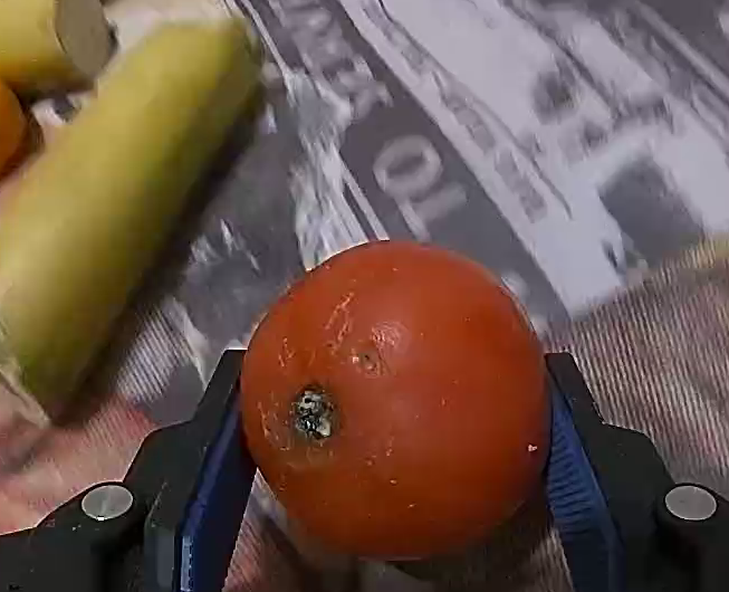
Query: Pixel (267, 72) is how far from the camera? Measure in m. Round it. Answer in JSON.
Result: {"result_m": 0.19}
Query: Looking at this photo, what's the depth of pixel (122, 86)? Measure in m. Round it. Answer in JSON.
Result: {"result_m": 0.16}
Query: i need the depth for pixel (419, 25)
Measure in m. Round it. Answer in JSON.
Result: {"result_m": 0.19}
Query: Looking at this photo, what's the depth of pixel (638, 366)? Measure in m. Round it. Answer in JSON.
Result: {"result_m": 0.13}
